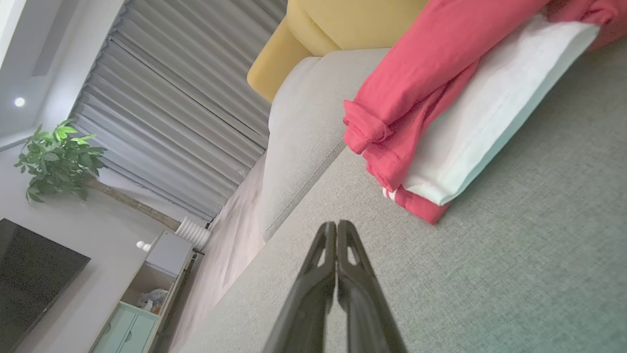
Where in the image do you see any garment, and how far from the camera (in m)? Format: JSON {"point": [449, 95], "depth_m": 0.18}
